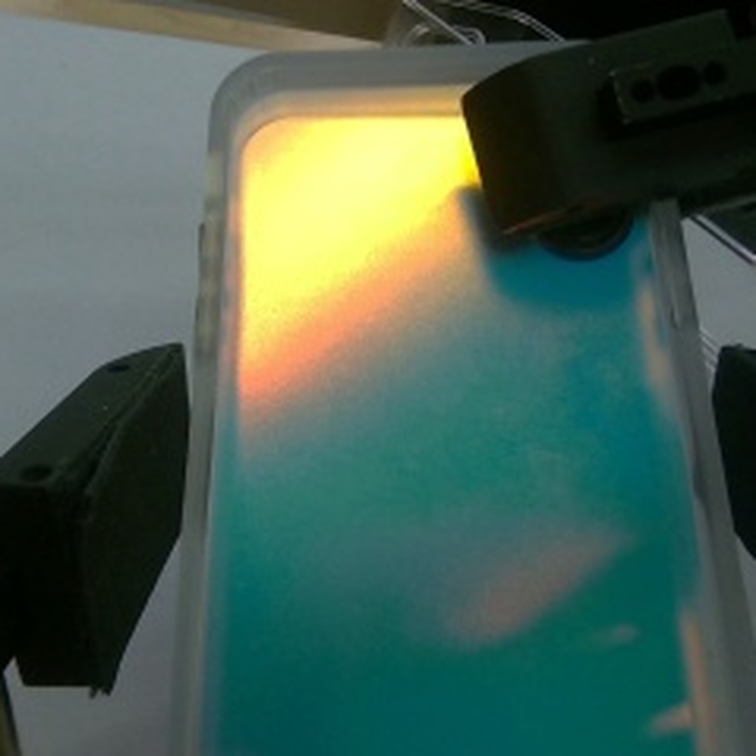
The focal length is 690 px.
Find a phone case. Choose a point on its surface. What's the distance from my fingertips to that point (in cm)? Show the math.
Where the fingertips would meet: pixel (439, 390), depth ≈ 11.2 cm
Phone case: pixel (464, 574), depth ≈ 7.9 cm
Forward = object depth − fingertip depth = 7.9 − 11.2 = -3.3 cm
Right of the fingertips ≈ 0.0 cm
Down from the fingertips ≈ 2.1 cm
Distance = √(forward² + right² + down²) = √((-3.3)² + 0.0² + 2.1²) = 3.9 cm
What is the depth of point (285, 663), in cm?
7.8
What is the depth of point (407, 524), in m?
0.082
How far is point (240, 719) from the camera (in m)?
0.077
